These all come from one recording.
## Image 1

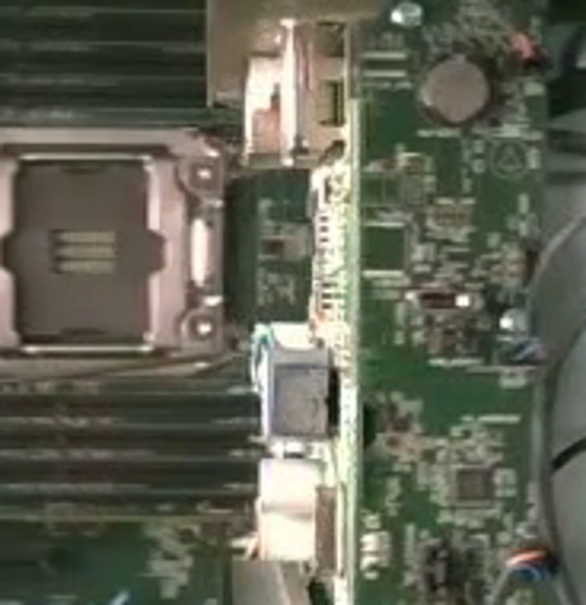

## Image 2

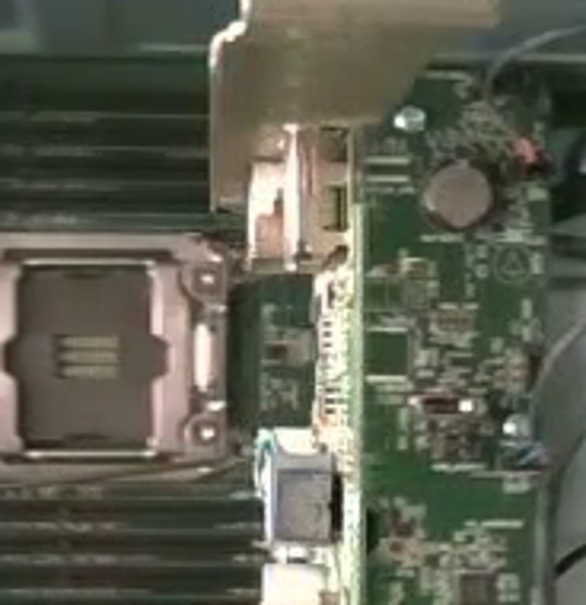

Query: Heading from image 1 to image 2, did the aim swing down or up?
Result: Up.
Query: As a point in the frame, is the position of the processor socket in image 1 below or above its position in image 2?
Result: Above.
